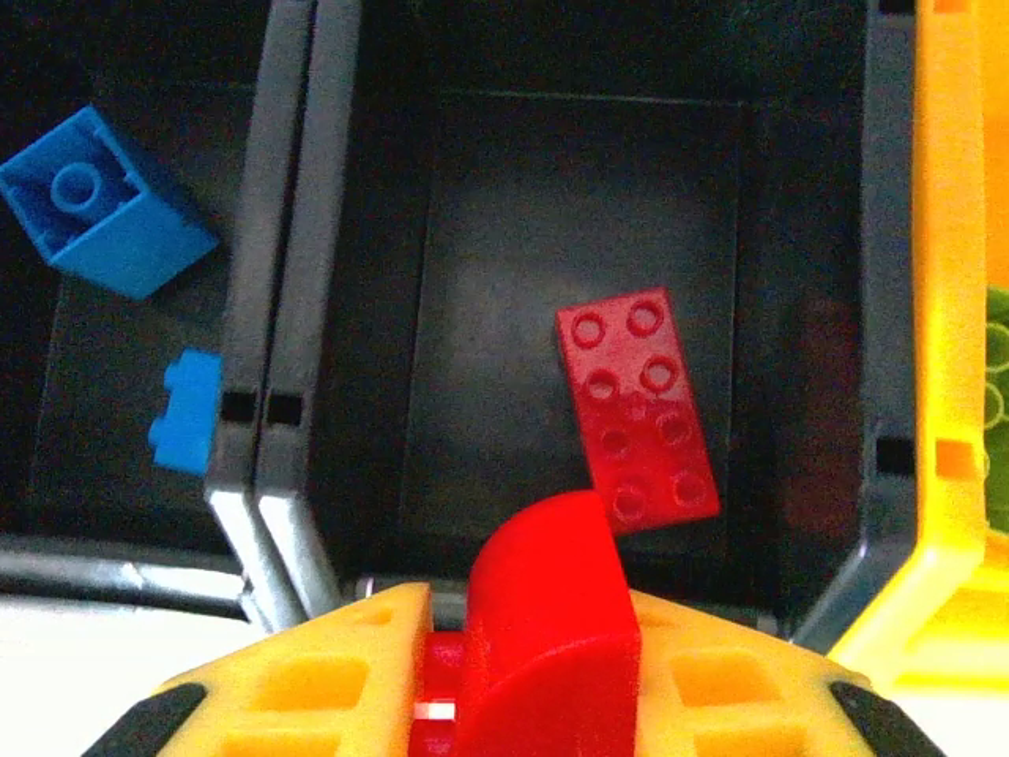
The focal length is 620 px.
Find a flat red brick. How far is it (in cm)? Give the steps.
Location: (637, 407)
Opposite edges: (607, 299), (665, 525)
Span in the image = sqrt((665 - 607)**2 + (525 - 299)**2) = 233 px
True span ~ 6.3 cm
Distance = focal length * true span / span in the image = 620 * 6.3 / 233 = 16.8 cm
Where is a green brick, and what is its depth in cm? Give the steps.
Location: (997, 395)
Opposite edges: (996, 289), (996, 529)
Span in the image = 529 - 289 = 240 px
True span ~ 6.3 cm
Distance = focal length * true span / span in the image = 620 * 6.3 / 240 = 16.3 cm
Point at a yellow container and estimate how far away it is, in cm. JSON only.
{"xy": [946, 316], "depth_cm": 11.0}
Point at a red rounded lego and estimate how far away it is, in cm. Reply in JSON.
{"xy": [549, 607], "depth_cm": 6.4}
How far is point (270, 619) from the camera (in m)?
0.150
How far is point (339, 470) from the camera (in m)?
0.133
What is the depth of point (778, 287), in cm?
15.8
